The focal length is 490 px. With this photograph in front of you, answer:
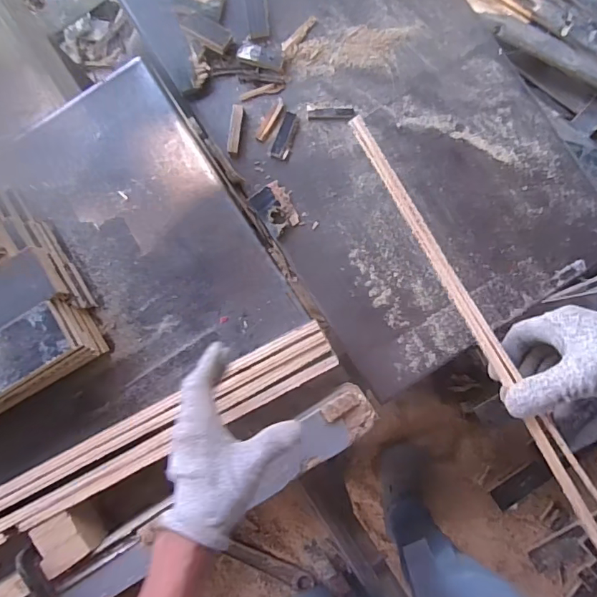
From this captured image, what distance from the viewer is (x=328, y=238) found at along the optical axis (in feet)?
2.133

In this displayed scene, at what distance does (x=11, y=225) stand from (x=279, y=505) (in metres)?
0.525

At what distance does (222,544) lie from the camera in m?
0.428

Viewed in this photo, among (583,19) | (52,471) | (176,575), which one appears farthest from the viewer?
(583,19)

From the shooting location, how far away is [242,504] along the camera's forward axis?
435 millimetres

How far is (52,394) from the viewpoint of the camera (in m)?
0.681

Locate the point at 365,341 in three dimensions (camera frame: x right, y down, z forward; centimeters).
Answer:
(8.8, 5.7, 64.8)

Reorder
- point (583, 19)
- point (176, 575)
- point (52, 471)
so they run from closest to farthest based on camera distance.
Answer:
point (176, 575) < point (52, 471) < point (583, 19)

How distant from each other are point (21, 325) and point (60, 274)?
77 millimetres

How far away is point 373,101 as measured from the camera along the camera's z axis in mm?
645

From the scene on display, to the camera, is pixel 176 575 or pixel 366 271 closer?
pixel 176 575

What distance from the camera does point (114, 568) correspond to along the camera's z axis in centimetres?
60.5

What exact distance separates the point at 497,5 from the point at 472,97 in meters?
0.810

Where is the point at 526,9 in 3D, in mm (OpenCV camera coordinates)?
(578, -732, 1241)

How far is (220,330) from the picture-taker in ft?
2.156

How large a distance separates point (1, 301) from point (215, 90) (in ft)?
1.223

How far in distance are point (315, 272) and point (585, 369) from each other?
35.2 centimetres

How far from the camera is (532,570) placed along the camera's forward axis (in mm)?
1399

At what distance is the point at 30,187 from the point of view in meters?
0.669

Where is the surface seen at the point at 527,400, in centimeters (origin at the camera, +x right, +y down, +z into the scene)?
(18.1, 8.1, 38.9)

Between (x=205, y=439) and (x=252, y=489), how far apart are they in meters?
0.060

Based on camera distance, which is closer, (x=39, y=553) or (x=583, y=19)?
(x=39, y=553)

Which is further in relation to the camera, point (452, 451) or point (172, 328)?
point (452, 451)
